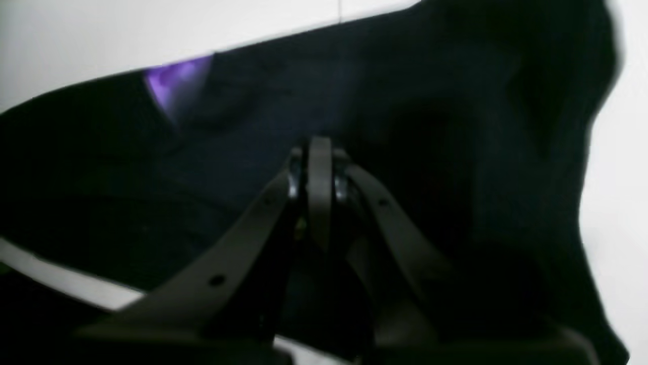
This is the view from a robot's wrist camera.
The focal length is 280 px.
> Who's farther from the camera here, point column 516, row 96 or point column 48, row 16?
Of point column 516, row 96 and point column 48, row 16, the one with the larger depth is point column 48, row 16.
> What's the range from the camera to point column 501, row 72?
Point column 501, row 72 lies at roughly 12.5 cm from the camera.
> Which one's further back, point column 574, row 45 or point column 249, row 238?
When point column 574, row 45 and point column 249, row 238 are compared by camera distance, the farther is point column 574, row 45.
